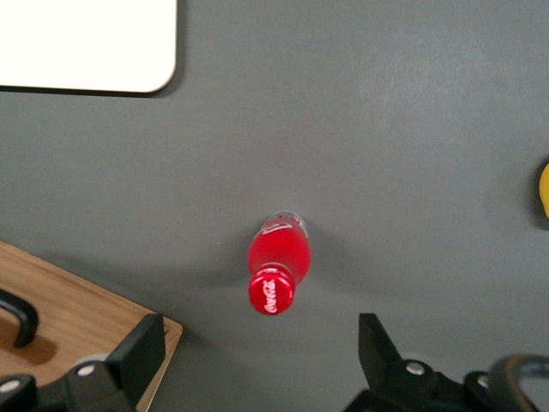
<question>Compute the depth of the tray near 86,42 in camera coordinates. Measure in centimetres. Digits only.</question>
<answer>36</answer>
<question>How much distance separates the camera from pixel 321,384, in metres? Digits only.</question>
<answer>0.40</answer>
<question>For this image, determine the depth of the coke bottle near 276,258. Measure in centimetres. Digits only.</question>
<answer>22</answer>
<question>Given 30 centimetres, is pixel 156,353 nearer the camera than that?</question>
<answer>yes</answer>
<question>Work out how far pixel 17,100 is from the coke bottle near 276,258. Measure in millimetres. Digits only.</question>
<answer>366</answer>
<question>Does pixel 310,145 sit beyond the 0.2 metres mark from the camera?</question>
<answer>yes</answer>
